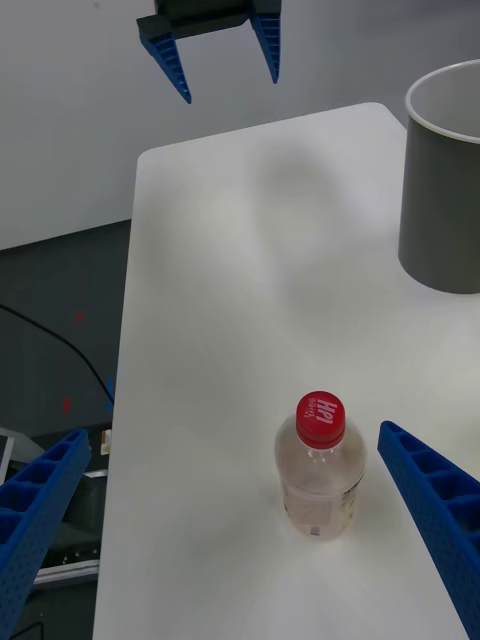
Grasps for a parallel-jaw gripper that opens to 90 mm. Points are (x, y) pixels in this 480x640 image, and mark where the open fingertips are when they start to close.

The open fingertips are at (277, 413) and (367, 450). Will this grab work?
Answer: Yes

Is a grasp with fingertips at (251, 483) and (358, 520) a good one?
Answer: No

